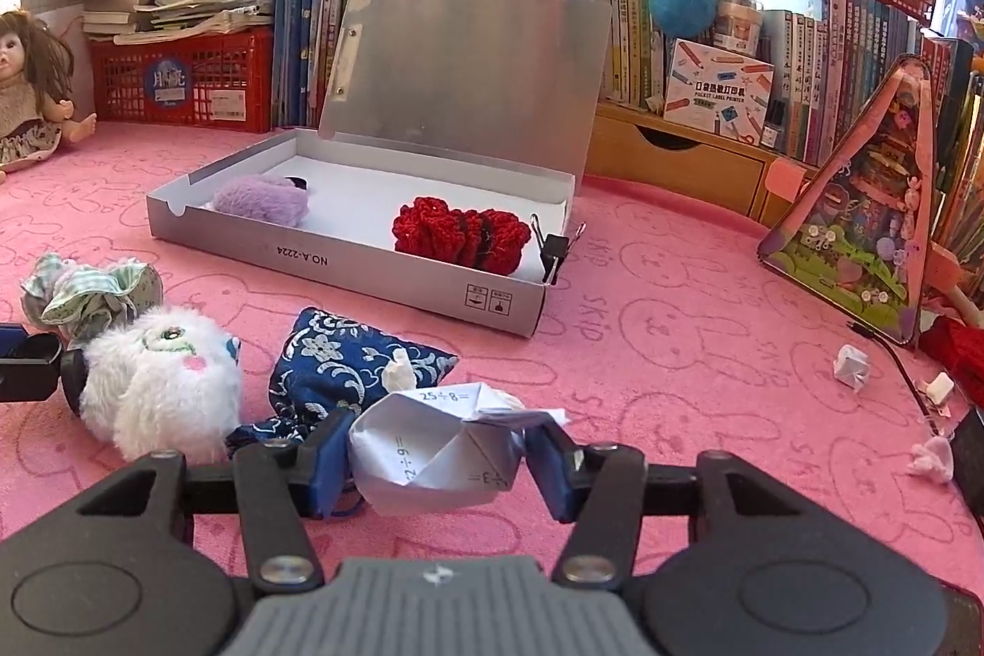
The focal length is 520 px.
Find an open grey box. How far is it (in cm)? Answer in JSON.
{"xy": [349, 272], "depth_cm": 31.4}
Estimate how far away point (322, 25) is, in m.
0.574
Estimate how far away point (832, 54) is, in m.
0.409
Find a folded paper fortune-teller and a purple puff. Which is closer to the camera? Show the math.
Folded paper fortune-teller: pixel (439, 452), depth ≈ 12.2 cm
Purple puff: pixel (262, 199), depth ≈ 35.4 cm
Comparison: 12.2 < 35.4
Answer: folded paper fortune-teller
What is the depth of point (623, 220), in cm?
48.2
